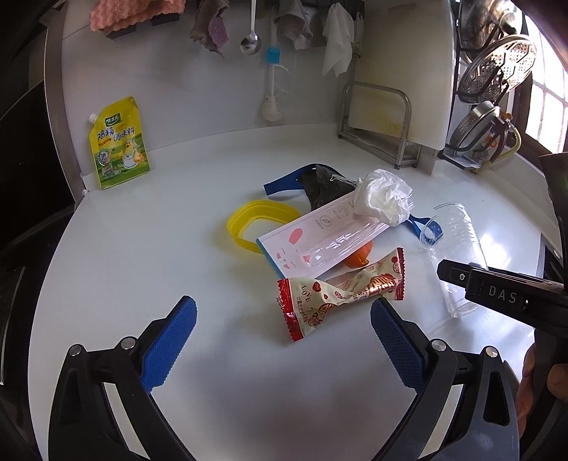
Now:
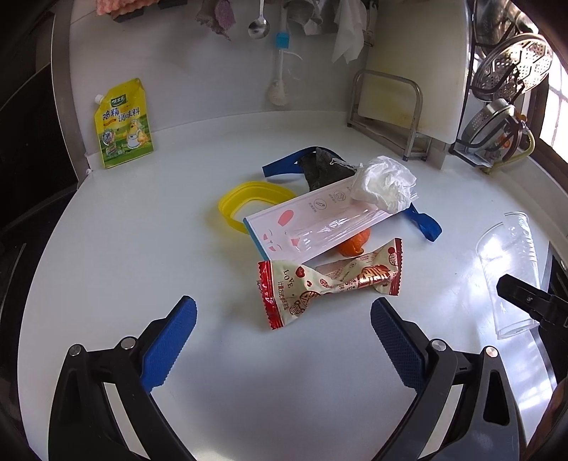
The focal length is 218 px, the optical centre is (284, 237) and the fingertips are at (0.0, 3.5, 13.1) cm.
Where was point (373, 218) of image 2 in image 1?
[375, 230]
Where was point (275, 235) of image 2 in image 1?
[288, 253]
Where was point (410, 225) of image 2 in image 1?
[409, 234]
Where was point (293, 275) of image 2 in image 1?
[310, 290]
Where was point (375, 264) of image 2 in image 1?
[380, 273]
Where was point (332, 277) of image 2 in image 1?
[343, 288]
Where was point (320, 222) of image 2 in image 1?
[327, 238]
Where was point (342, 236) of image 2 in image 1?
[349, 250]
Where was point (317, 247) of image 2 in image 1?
[328, 262]
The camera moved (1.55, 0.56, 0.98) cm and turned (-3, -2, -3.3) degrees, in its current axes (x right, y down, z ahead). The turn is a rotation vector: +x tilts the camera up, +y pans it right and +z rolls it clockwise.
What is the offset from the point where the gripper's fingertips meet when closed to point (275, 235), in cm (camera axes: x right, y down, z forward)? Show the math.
In image 1: (288, 253)
Lens distortion: small
With the camera's turn undone = (288, 253) rotated by (3, 2, 3.3) degrees = (295, 242)
Shift in x = 295 - 275 = 20 px
Pixels from centre = 295 - 284 = 11 px
Depth = (focal length * move right - pixels from centre * move ahead) / shift = (218 * 1.55 - 11 * 0.98) / 20 = (337.9 - 10.78) / 20 = 327.12 / 20 = 16.4 cm
Right of the camera = (x - centre x) * depth / focal length = (275 - 284) * 16.4 / 218 = -0.7 cm
Down from the camera = (y - centre y) * depth / focal length = (235 - 237) * 16.4 / 218 = -0.2 cm
From the fingertips = (right, down, depth) - fingertips = (-0.7, -0.2, 16.4) - (0.0, 3.5, 13.1) = (-0.7, -3.7, 3.3) cm
Between the fingers? no
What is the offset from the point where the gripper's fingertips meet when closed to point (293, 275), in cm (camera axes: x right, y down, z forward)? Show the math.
In image 1: (310, 290)
Lens distortion: small
With the camera's turn undone = (310, 290) rotated by (3, 2, 3.3) degrees = (315, 280)
Shift in x = 315 - 293 = 22 px
Pixels from centre = 315 - 284 = 31 px
Depth = (focal length * move right - pixels from centre * move ahead) / shift = (218 * 1.55 - 31 * 0.98) / 22 = (337.9 - 30.38) / 22 = 307.52 / 22 = 14.0 cm
Right of the camera = (x - centre x) * depth / focal length = (293 - 284) * 14.0 / 218 = 0.6 cm
Down from the camera = (y - centre y) * depth / focal length = (275 - 237) * 14.0 / 218 = 2.4 cm
From the fingertips = (right, down, depth) - fingertips = (0.6, 2.4, 14.0) - (0.0, 3.5, 13.1) = (0.6, -1.1, 0.9) cm
Between the fingers? maybe
